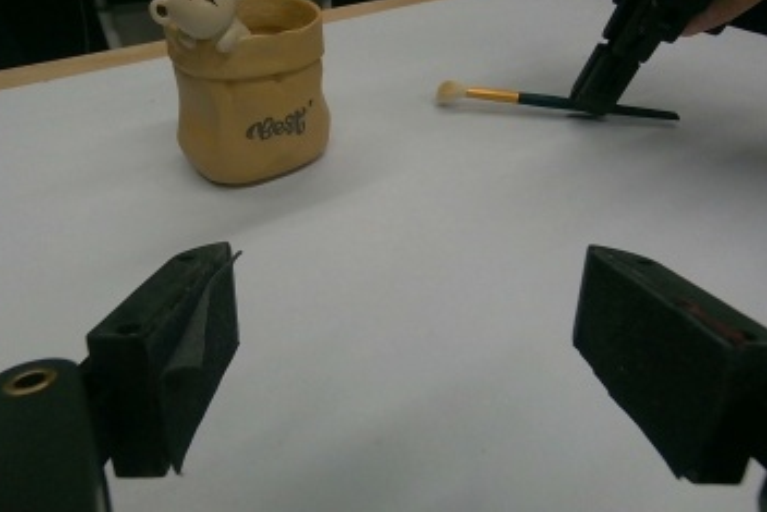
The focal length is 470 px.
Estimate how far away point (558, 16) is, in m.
0.481
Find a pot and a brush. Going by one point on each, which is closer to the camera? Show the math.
Pot: pixel (253, 92), depth ≈ 22.6 cm
Brush: pixel (506, 94), depth ≈ 31.8 cm
Depths: 22.6 < 31.8
Closer to the camera: pot
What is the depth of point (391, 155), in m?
0.287
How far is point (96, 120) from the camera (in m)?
0.312
